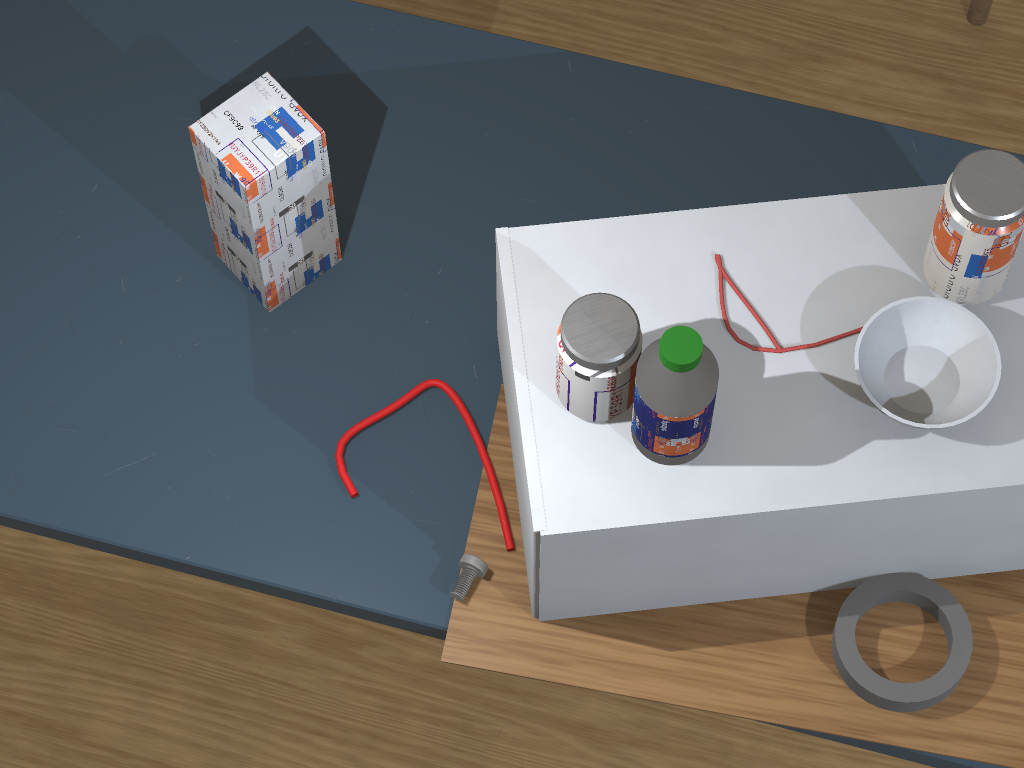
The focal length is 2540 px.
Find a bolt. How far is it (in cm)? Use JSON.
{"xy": [468, 575], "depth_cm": 200.6}
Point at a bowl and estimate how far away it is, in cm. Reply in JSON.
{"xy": [927, 362], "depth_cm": 189.9}
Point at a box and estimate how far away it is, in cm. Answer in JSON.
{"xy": [267, 190], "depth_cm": 196.6}
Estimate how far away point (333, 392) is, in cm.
209.5
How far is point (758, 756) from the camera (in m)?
2.93
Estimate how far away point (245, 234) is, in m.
2.03
